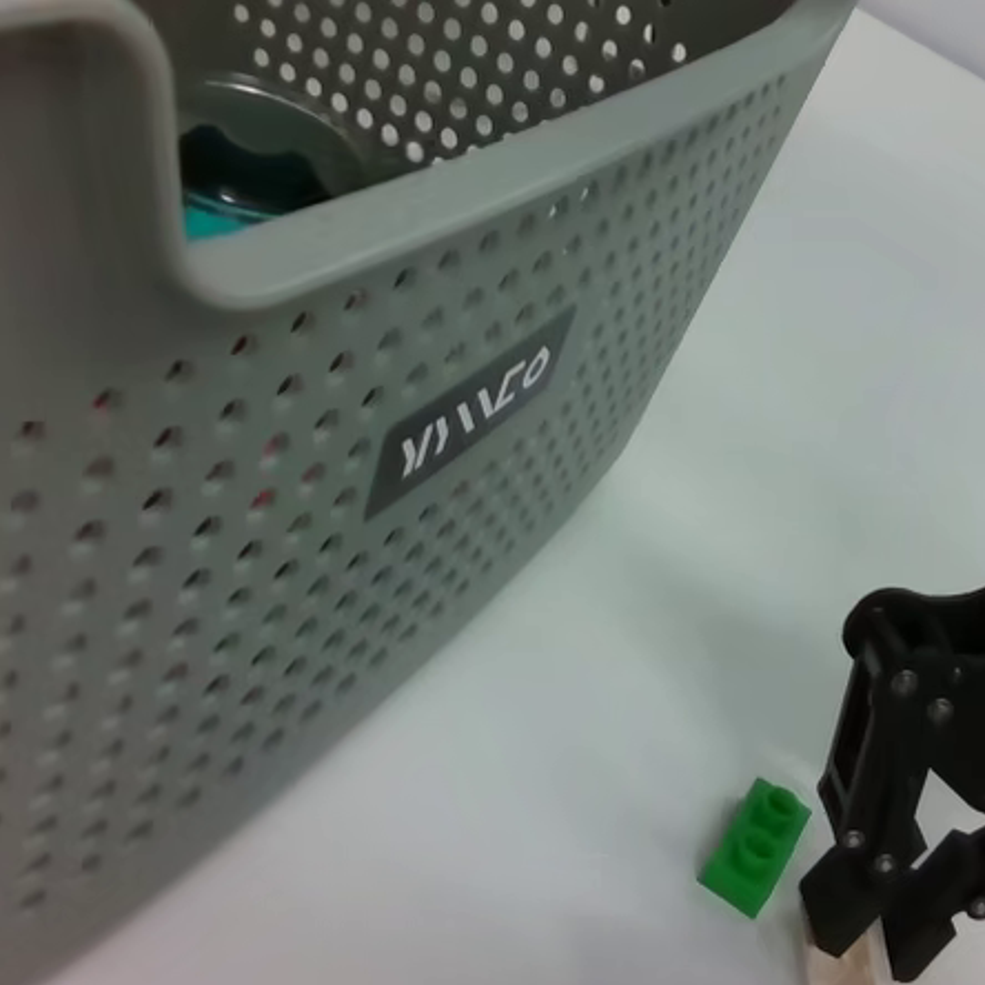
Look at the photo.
Check whether the width of the green block at column 755, row 844 is under 0.03 m.
1) Yes
2) No
1
Measure the green block at column 755, row 844 for me, longest side.
1) 0.03 m
2) 0.02 m
1
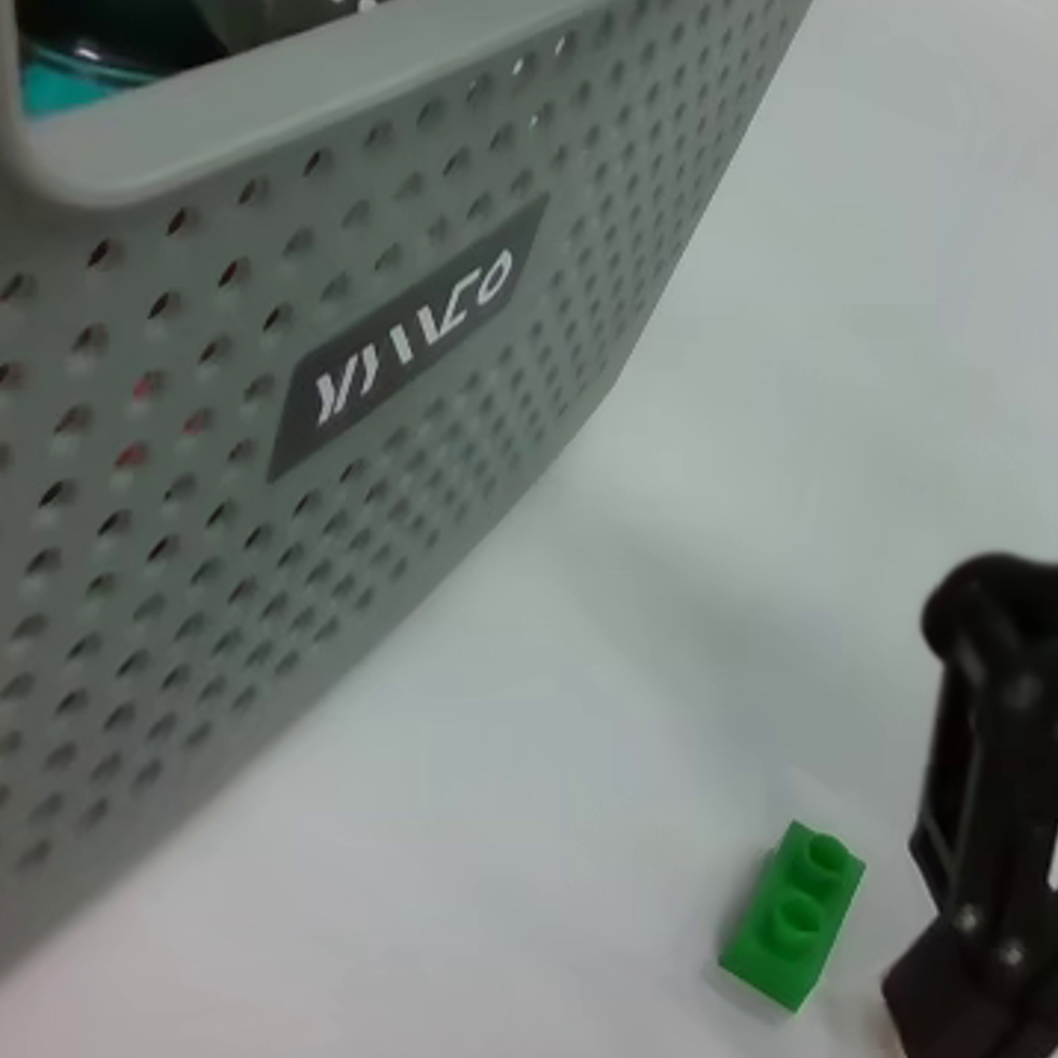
Check whether the width of the small green block at column 796, row 911 is under 0.033 m.
1) Yes
2) No
1
Measure the small green block at column 796, row 911 for me, longest side.
1) 0.03 m
2) 0.06 m
3) 0.10 m
1
